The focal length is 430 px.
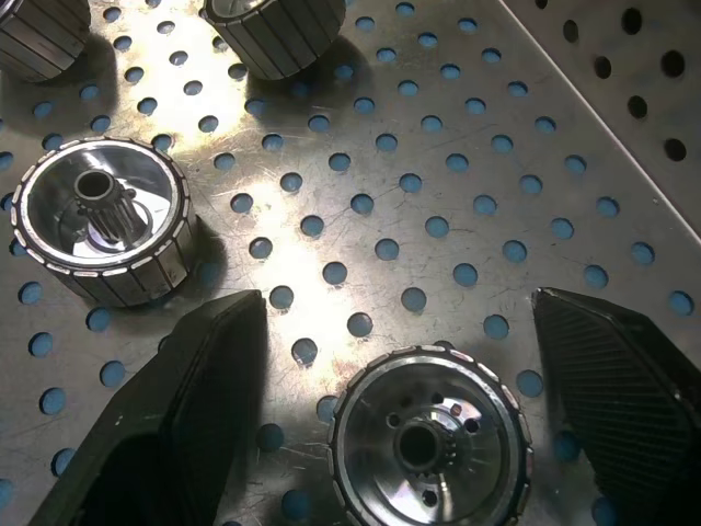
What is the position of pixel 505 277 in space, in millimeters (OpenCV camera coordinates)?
(41, 3, 113)

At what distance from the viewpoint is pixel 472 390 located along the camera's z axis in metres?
0.089

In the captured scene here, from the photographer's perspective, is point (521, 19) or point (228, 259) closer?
point (228, 259)

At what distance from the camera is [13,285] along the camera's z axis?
116 millimetres

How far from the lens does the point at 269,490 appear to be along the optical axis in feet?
0.319

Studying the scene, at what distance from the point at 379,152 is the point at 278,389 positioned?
0.073 m

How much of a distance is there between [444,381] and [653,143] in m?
0.087

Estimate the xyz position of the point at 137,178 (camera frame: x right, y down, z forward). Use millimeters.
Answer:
(-53, -22, 108)

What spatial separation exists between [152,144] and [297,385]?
87 millimetres

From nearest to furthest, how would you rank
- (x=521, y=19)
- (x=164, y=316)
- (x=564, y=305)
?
(x=564, y=305), (x=164, y=316), (x=521, y=19)

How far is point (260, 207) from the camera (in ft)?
0.404

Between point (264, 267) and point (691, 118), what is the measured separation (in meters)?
0.115

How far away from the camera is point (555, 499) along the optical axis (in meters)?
0.094

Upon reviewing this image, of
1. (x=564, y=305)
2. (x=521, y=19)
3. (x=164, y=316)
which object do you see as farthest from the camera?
(x=521, y=19)

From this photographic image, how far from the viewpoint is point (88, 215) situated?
97 mm

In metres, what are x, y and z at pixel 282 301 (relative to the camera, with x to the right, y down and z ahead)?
(-0.018, 0.010, 0.113)

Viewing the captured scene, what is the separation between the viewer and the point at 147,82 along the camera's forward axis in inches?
5.54

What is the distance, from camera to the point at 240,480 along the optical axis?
9.7 cm

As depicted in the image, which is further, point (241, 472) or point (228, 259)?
point (228, 259)

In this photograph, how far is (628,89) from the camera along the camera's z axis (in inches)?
4.57

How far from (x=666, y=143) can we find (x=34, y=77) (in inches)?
7.56

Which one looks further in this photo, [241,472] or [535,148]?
[535,148]
